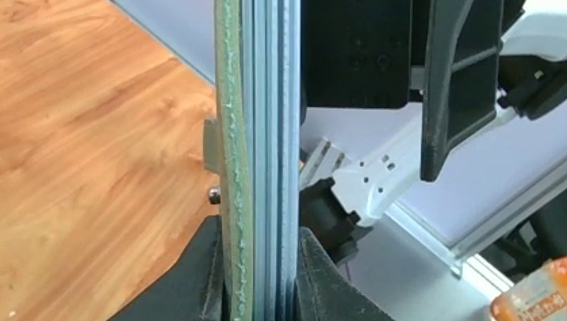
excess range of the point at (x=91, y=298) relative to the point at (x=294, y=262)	45 cm.
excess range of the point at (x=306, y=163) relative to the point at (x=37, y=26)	16 cm.
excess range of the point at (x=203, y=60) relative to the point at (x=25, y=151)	36 cm.
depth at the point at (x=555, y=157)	86 cm.
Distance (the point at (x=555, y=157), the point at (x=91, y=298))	67 cm.
